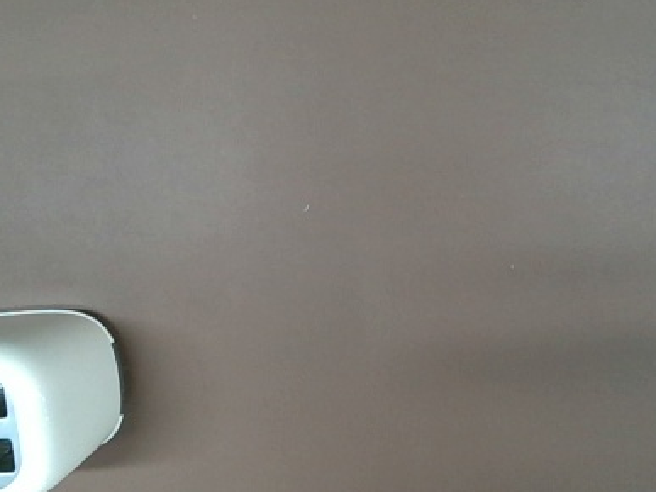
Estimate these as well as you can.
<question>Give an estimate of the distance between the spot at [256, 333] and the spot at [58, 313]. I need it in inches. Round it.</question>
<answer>7</answer>
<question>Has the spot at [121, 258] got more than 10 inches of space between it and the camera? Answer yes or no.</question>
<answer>yes</answer>
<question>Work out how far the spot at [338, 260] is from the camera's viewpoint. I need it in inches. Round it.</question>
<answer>24</answer>
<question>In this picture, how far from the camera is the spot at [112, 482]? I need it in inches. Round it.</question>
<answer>25</answer>
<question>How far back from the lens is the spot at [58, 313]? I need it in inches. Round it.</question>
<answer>24</answer>
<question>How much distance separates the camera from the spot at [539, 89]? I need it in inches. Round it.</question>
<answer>24</answer>
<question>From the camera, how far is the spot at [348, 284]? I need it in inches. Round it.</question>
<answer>24</answer>
